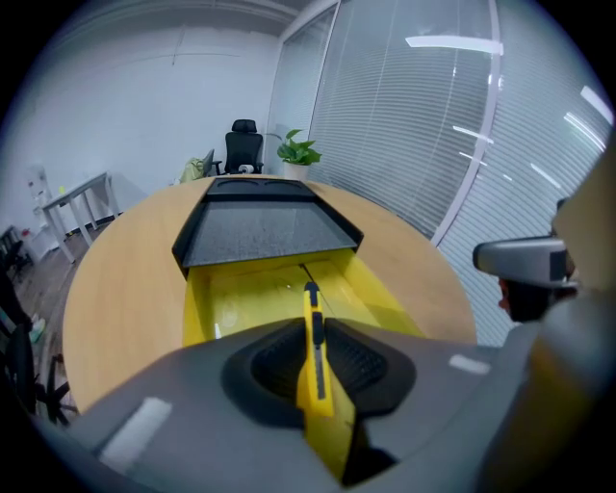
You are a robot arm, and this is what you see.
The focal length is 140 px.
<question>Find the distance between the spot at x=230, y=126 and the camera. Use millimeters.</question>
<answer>The camera is 1551 mm from the spot at x=230, y=126.</answer>
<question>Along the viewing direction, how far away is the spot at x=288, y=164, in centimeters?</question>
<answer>Its depth is about 52.8 cm.</answer>
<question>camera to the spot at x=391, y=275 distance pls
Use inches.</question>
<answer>The depth is 9.9 in.</answer>
